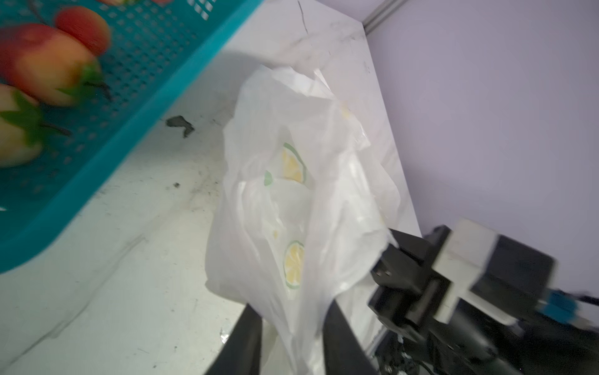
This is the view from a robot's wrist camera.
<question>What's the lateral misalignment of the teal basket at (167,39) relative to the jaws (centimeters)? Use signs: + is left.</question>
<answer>+15.9</answer>
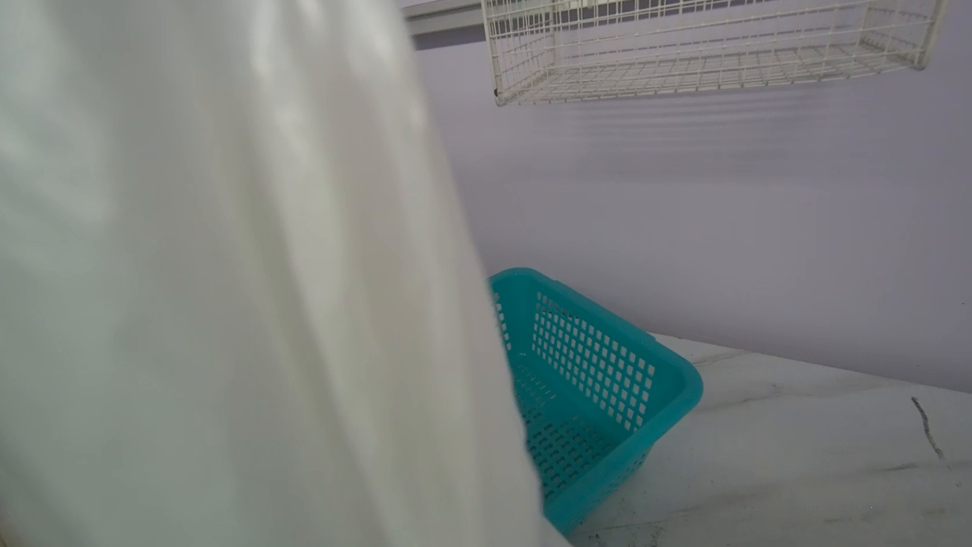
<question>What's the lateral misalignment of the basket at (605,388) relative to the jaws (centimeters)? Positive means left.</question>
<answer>-12.7</answer>
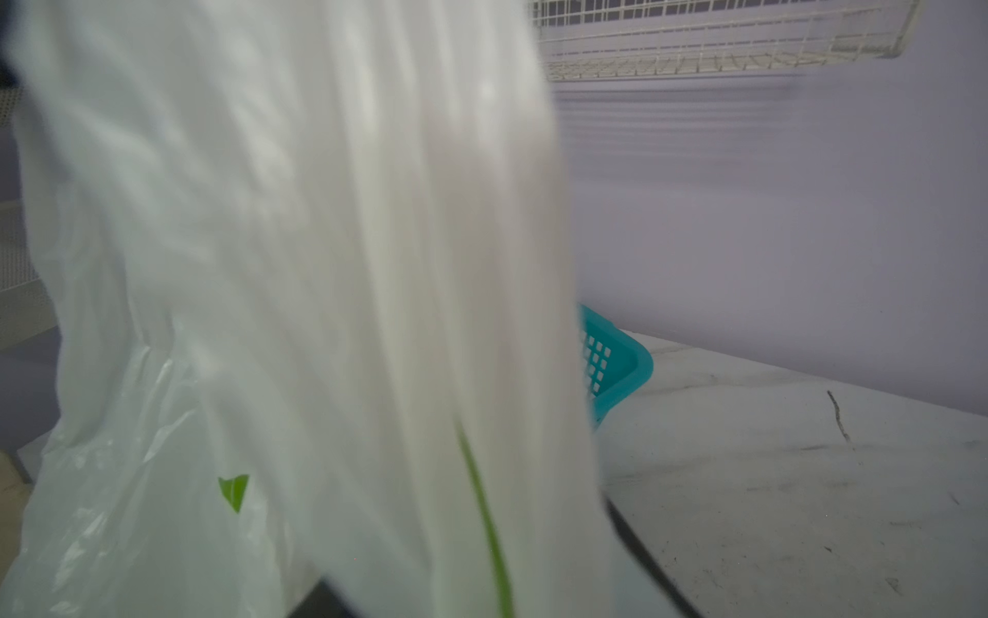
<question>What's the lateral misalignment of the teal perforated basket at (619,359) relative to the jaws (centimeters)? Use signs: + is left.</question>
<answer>-13.0</answer>
